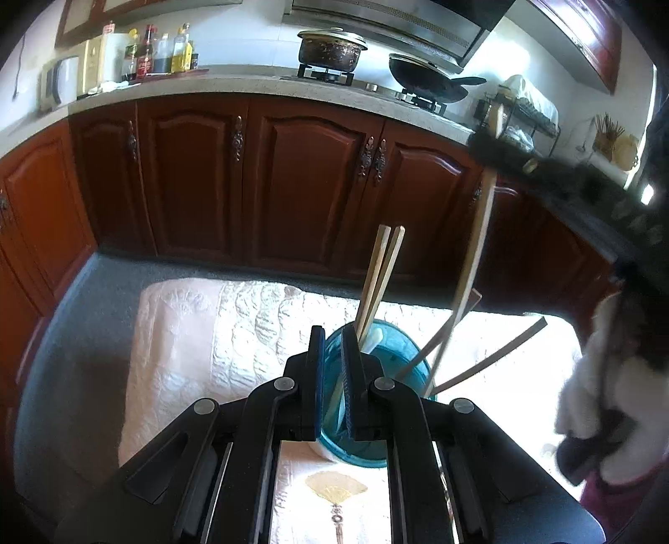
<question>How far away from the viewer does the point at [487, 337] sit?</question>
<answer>36.4 centimetres.</answer>
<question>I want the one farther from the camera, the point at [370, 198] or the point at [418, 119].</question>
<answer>The point at [370, 198].</answer>
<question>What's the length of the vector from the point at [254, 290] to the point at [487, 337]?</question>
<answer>37.3 centimetres.</answer>
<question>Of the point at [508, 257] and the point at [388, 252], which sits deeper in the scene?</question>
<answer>The point at [508, 257].</answer>
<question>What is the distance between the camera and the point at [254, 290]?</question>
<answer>32.1 centimetres.</answer>
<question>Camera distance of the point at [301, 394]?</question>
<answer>7.8 centimetres.</answer>
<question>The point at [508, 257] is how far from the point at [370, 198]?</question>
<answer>76.2 centimetres.</answer>
